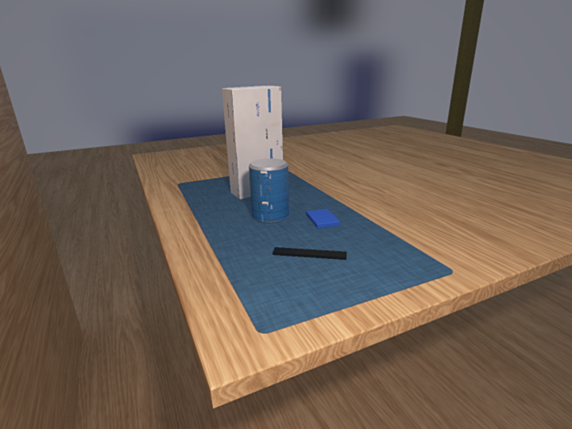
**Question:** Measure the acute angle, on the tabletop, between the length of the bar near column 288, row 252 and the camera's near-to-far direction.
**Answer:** 80 degrees.

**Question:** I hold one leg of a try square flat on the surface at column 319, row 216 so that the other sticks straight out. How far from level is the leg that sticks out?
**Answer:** 90 degrees.

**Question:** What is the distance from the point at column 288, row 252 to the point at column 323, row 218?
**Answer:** 13.6 centimeters.

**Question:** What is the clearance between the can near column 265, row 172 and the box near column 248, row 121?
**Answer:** 8.6 centimeters.

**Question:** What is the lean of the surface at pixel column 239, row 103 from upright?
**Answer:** 0 degrees.

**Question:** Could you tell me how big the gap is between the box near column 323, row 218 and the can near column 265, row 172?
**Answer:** 3.4 centimeters.

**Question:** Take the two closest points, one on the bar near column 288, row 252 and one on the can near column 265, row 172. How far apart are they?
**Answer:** 10.1 centimeters.

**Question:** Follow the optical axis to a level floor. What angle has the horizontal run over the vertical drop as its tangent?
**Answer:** 67 degrees.

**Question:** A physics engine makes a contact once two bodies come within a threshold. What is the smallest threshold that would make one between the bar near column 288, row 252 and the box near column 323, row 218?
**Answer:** 8.8 centimeters.

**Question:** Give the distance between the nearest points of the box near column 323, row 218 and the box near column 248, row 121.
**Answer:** 15.8 centimeters.

